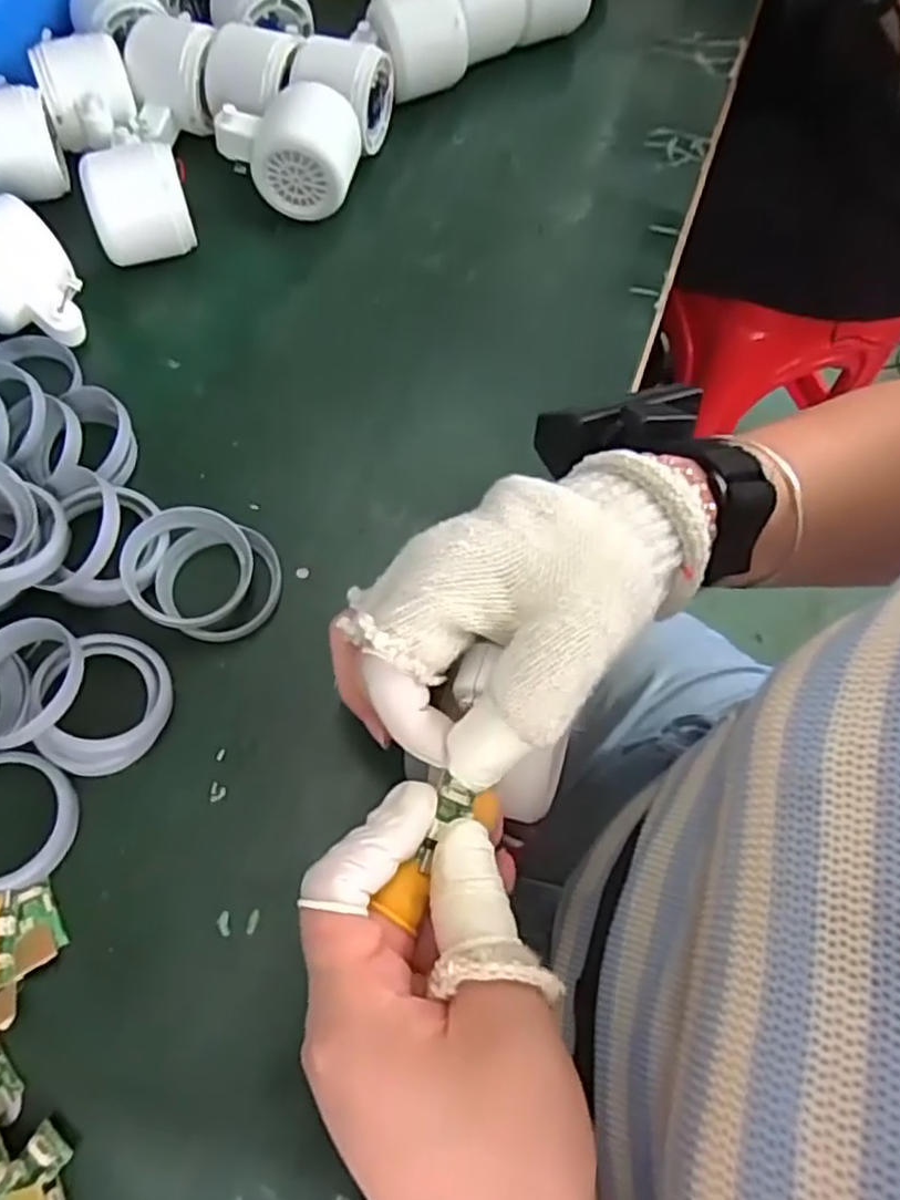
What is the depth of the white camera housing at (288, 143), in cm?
45.0
